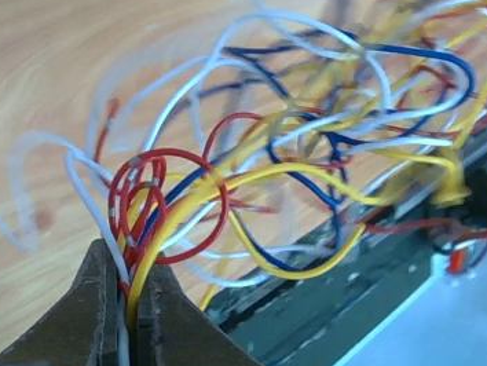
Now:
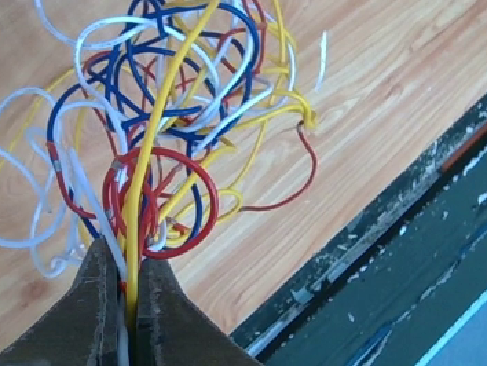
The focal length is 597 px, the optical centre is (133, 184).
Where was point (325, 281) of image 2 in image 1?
[233, 311]
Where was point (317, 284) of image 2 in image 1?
[228, 311]
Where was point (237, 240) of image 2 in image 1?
[194, 239]
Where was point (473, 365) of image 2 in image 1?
out of view
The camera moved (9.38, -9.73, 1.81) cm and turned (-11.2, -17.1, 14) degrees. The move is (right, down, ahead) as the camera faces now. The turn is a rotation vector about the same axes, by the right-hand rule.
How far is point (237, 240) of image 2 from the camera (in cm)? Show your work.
Match in image 1: (194, 239)
Lens distortion: small
Corrected for the turn = (194, 239) rotated by (11.2, 17.1, -14) degrees = (383, 81)
Parallax in y = 81 - 240 = -159 px
Pixels from centre = 81 - 184 = -103 px
Depth = (focal length · move down - pixels from centre · move ahead) / parallax = (597 · (-9.73) - (-103) · 1.81) / (-159) = (-5808.81 - (-186.43)) / (-159) = -5622.38 / (-159) = 35.4 cm
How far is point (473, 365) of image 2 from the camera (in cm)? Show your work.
Match in image 1: out of view, so can't triangulate
Depth ≈ 50.5 cm
